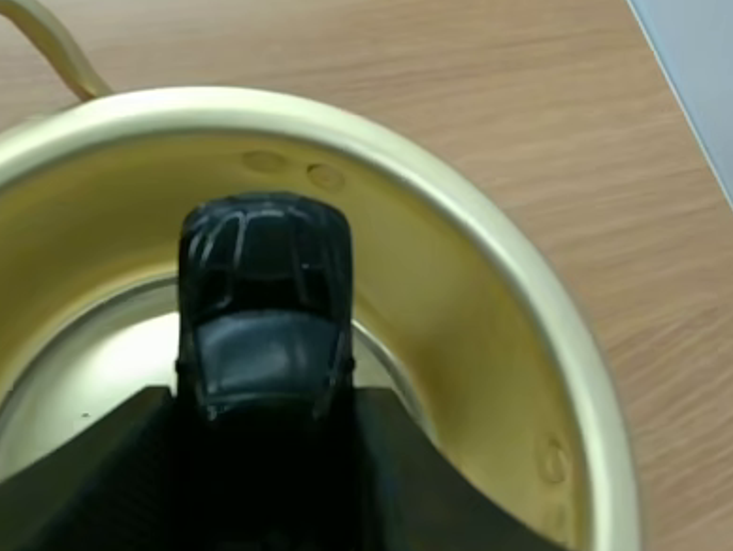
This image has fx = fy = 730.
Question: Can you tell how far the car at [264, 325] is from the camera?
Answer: 108 mm.

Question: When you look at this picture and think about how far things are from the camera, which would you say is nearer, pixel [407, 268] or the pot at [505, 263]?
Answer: The pot at [505, 263].

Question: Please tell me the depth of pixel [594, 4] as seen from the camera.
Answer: 280 mm.

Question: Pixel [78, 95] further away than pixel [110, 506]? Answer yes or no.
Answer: Yes.

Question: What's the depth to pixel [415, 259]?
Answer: 179 mm.

